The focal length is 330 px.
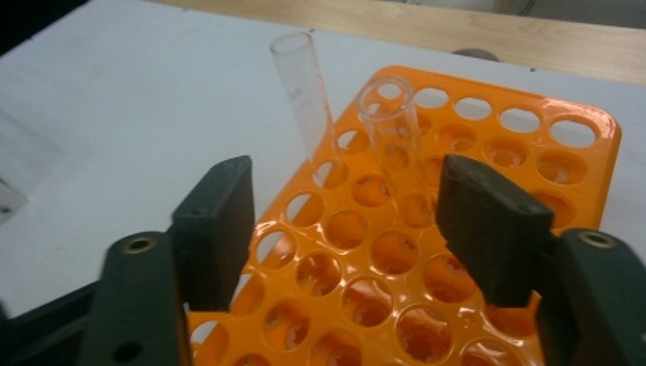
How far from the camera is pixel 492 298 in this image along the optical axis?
7.9 cm

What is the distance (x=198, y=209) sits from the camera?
72 millimetres

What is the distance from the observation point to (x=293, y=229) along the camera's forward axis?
148 mm

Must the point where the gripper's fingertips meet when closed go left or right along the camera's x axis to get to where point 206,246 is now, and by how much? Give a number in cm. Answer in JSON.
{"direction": "left", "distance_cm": 3.4}

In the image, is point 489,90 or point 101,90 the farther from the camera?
point 101,90

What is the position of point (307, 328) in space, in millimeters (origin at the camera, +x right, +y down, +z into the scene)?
(-6, 55, 124)

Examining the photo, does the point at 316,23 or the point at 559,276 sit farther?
the point at 316,23

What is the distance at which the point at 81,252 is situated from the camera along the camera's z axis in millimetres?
226

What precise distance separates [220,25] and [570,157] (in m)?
0.37

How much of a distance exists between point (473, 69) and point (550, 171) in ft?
0.46

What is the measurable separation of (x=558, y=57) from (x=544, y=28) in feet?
0.15

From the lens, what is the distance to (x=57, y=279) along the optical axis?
0.711 feet

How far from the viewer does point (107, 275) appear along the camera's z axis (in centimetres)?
6.1

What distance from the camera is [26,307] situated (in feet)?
0.68

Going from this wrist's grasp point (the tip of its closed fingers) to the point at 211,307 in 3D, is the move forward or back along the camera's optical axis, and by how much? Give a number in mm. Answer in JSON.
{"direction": "back", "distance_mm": 37}

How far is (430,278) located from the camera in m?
0.13

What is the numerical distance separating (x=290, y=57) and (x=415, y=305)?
0.326 ft

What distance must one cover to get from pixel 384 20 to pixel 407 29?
3.2cm

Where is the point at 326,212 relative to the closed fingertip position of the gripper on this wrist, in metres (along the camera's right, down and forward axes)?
(-0.007, 0.007, 0.038)

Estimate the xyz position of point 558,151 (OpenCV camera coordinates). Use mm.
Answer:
(105, -14, 146)

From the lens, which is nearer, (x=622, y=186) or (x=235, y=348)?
(x=235, y=348)

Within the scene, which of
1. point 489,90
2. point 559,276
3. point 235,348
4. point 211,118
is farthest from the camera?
point 211,118

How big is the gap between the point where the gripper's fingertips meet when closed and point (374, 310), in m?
0.04

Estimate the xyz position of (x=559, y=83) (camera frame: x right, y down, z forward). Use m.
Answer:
(0.169, -0.071, 0.233)

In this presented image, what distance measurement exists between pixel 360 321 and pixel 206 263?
0.238ft

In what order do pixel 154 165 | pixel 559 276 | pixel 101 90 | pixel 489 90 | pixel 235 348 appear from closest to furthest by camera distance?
pixel 559 276, pixel 235 348, pixel 489 90, pixel 154 165, pixel 101 90

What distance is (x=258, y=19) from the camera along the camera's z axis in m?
0.41
